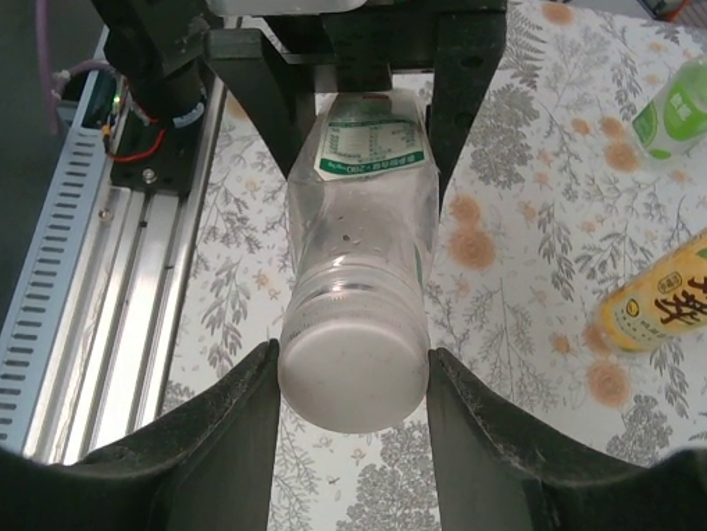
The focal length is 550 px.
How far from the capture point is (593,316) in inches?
20.03

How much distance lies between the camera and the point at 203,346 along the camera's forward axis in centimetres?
44.7

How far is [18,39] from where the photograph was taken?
556mm

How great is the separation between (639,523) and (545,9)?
761 mm

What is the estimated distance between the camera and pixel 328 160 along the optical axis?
0.210 metres

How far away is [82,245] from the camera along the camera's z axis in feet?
1.545

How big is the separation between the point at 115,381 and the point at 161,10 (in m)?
0.285

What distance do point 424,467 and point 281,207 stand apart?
0.262m

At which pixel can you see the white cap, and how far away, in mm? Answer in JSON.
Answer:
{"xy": [353, 363], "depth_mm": 135}

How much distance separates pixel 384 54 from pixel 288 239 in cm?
29.8

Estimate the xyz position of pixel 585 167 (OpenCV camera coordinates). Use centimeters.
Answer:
(24.9, -10.5, 58.6)

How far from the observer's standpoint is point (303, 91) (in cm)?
23.6

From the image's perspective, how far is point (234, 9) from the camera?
0.141m

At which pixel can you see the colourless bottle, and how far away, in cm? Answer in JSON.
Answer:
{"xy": [360, 235], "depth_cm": 16.6}

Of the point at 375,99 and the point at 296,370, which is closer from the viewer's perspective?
the point at 296,370

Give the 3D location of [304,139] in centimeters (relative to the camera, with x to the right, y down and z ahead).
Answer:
(-2.0, -5.2, 23.1)

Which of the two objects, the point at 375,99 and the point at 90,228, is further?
the point at 90,228

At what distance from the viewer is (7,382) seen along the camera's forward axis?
0.415 metres

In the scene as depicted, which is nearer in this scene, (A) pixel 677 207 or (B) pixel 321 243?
(B) pixel 321 243
